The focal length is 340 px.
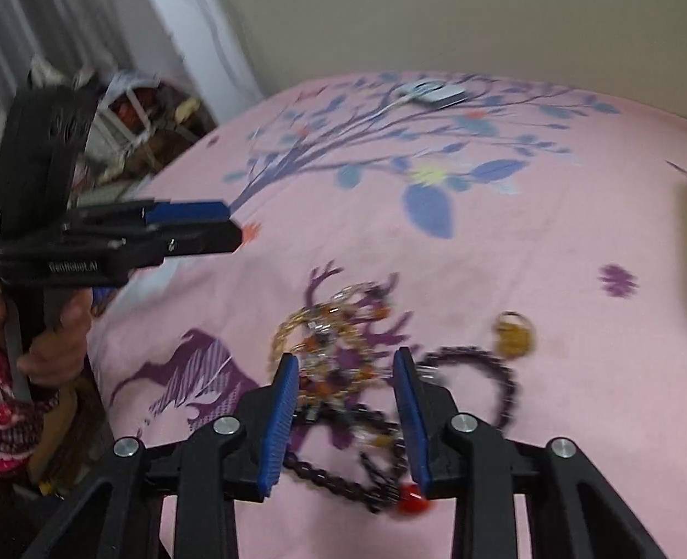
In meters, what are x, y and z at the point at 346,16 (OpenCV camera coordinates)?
(0.005, -0.459, 0.462)

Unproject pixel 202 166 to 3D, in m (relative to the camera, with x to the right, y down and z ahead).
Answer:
(-0.225, -0.180, 0.486)

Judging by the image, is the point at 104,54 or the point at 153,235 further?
the point at 104,54

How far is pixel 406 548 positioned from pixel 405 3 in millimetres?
604

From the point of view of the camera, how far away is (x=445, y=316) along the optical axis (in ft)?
0.611

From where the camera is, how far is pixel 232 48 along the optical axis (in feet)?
2.177

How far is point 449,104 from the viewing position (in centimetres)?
36.8

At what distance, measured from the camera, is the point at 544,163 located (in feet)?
0.807

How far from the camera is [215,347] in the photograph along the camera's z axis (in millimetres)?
230

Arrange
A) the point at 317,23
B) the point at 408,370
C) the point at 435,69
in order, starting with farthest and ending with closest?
the point at 317,23 > the point at 435,69 > the point at 408,370

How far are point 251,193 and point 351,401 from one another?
0.270m

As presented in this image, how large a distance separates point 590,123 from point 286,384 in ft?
1.307

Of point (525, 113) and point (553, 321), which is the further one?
point (525, 113)

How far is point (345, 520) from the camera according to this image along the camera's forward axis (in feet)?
0.429

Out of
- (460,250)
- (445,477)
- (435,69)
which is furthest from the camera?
(435,69)

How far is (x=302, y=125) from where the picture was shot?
1.502ft

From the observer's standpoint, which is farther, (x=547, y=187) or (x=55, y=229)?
(x=547, y=187)

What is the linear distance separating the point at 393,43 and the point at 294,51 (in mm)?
252

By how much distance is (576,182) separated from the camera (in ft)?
0.719

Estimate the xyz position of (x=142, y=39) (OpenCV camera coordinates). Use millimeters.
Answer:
(-560, -664, 636)

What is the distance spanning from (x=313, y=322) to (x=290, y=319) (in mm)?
18

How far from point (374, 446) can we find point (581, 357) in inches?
4.57

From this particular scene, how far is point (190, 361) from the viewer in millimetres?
229
